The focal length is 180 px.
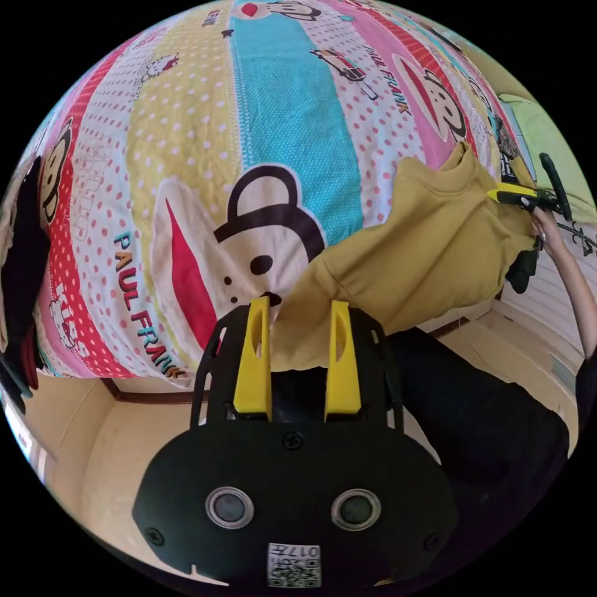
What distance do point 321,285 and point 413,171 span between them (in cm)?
15.0

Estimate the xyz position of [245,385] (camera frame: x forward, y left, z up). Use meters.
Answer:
(0.068, 0.024, -0.035)

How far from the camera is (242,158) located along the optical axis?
105mm

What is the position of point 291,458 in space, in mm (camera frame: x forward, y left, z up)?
(41, 3, -47)

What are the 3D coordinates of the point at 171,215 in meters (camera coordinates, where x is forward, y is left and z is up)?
(0.104, 0.101, 0.070)

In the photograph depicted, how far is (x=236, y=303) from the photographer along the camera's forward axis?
142 mm

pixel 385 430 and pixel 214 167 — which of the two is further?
pixel 214 167

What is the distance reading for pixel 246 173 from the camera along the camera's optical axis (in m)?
0.11

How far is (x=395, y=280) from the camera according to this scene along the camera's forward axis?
0.481 ft

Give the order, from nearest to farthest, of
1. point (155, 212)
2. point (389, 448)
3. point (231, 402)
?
point (389, 448), point (231, 402), point (155, 212)

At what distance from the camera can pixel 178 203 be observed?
0.10m

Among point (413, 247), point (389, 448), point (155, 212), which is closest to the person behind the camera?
point (389, 448)

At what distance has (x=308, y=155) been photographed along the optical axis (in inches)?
4.49

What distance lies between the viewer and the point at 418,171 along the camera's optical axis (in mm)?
119

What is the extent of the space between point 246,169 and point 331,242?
93 millimetres

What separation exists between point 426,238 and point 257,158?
0.545 ft

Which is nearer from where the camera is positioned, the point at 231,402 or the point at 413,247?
the point at 231,402

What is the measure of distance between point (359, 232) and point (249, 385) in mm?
141

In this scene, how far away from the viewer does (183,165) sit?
93 millimetres

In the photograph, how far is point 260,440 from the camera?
4.5 cm

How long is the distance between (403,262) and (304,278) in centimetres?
9.4
